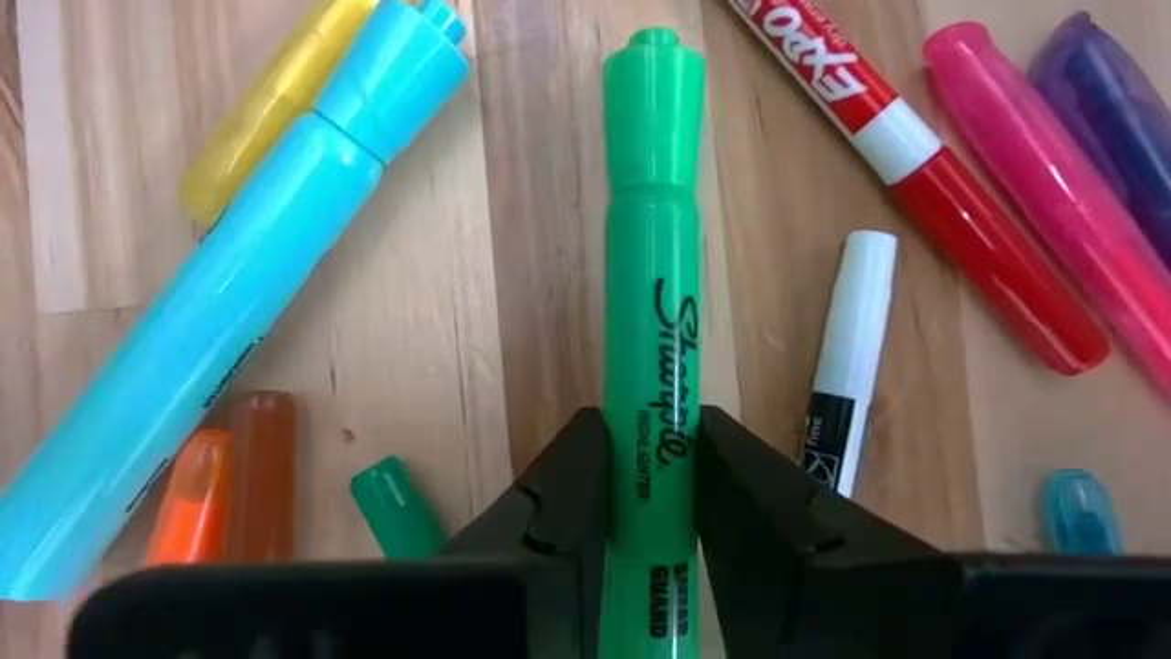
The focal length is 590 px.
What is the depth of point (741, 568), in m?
0.073
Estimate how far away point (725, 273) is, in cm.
11.0
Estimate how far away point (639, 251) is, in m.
0.093
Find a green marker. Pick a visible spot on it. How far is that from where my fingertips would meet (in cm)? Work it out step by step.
Where the fingertips would meet: pixel (653, 432), depth ≈ 10.9 cm
Green marker: pixel (652, 74), depth ≈ 9.5 cm
Forward = object depth - fingertip depth = 9.5 - 10.9 = -1.4 cm
Right of the fingertips ≈ -0.2 cm
Down from the fingertips ≈ -6.0 cm
Distance = √(forward² + right² + down²) = √((-1.4)² + (-0.2)² + (-6.0)²) = 6.2 cm
